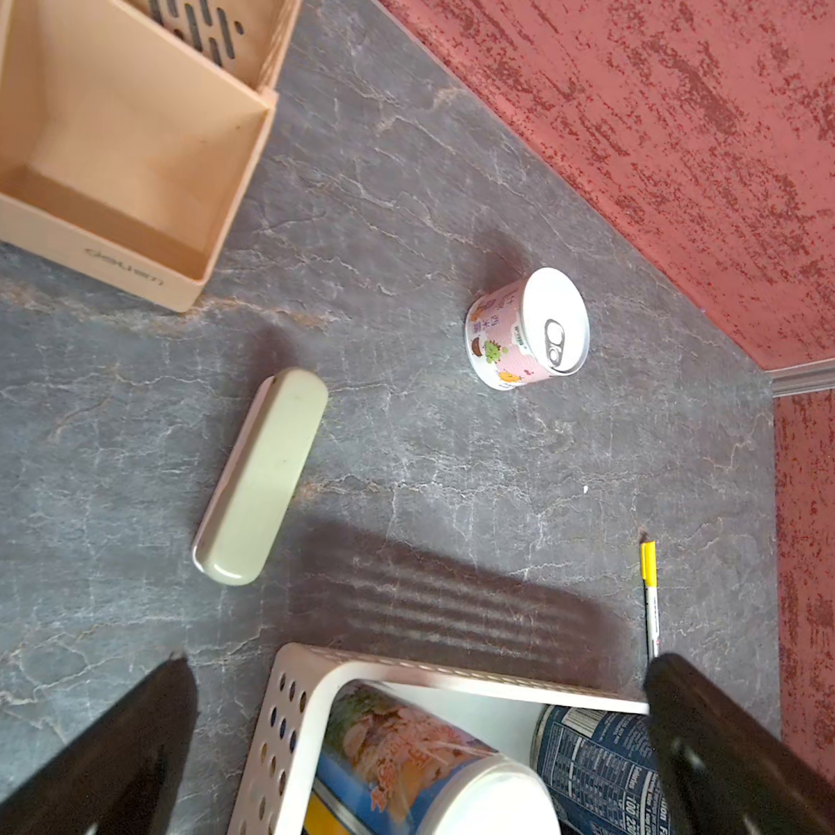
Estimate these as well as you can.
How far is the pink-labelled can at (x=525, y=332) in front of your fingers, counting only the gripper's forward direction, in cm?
roughly 25.2 cm
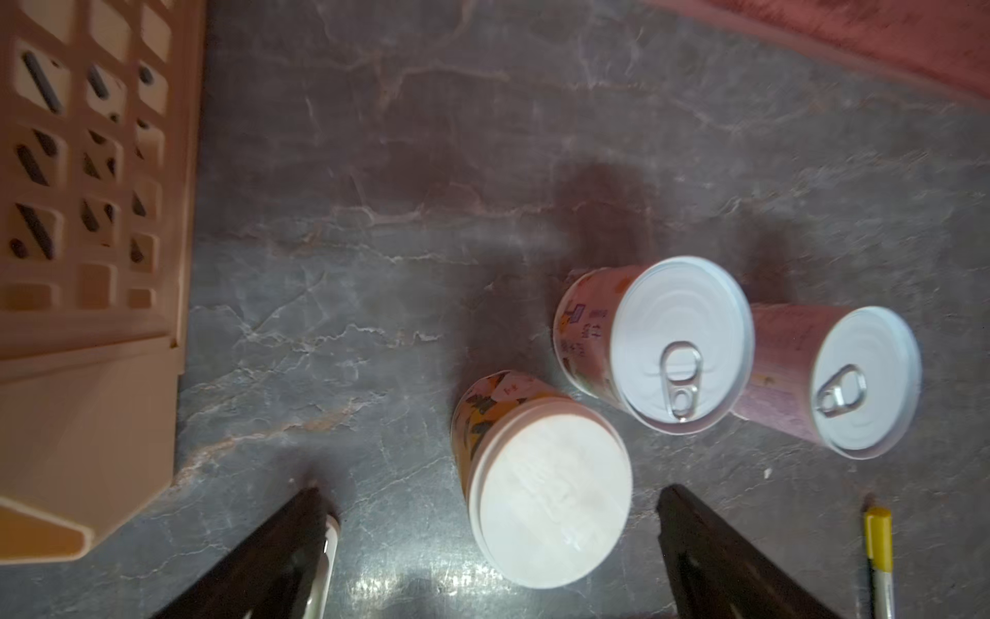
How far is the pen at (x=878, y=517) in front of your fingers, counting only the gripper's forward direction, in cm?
roughly 10.2 cm
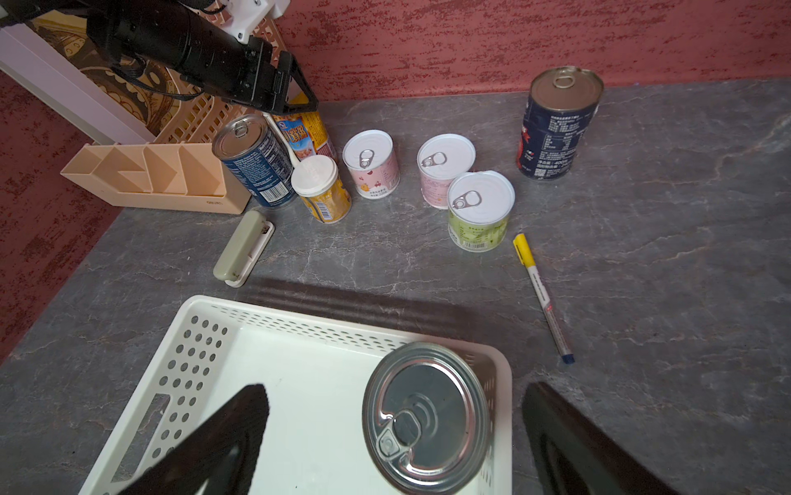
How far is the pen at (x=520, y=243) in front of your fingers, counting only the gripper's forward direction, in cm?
roughly 24.3 cm
